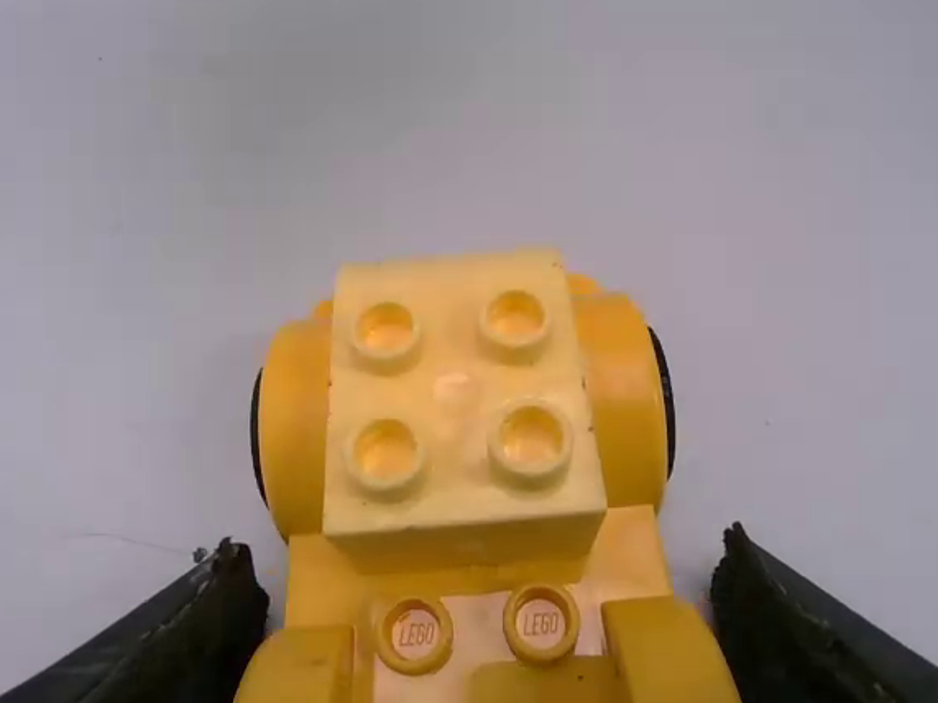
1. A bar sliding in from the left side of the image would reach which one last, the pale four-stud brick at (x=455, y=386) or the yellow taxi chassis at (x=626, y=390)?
the yellow taxi chassis
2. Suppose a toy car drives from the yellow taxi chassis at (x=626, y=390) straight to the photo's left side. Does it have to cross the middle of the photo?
yes
